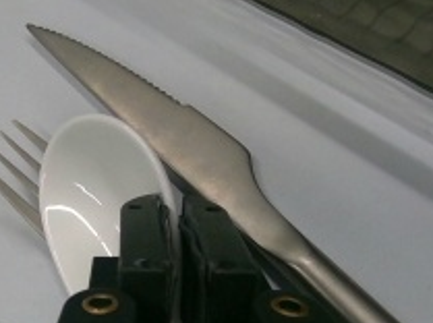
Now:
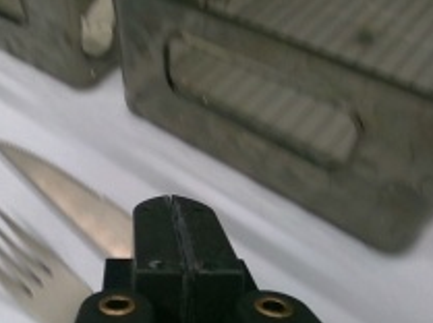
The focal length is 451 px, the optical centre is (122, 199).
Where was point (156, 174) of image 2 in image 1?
[261, 75]
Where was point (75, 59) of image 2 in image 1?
out of view
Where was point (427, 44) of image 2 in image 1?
out of view
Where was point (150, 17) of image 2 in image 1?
out of view
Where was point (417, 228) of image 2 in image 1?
out of view
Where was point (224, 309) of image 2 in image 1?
on the gripper
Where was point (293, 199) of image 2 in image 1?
out of view
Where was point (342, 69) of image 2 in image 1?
out of view
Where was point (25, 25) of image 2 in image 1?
out of view
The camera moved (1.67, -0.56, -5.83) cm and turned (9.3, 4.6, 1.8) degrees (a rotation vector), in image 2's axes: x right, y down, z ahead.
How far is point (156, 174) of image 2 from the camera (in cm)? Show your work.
In image 1: (261, 75)
Lens distortion: small
Without the rotation = (261, 75) rotated by (-9.3, -4.6, -1.8) degrees = (216, 149)
Disparity in x = 216 − 156 = 60 px
Pixels from centre = 216 − 122 = 94 px
Depth = (focal length × move right − pixels from centre × move ahead) / disparity = (451 × 1.67 − 94 × (-5.83)) / 60 = (753.17 − (-548.02)) / 60 = 1301.19 / 60 = 21.7 cm
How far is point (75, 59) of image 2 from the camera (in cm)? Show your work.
In image 1: out of view, so can't triangulate
Depth ≈ 23.6 cm
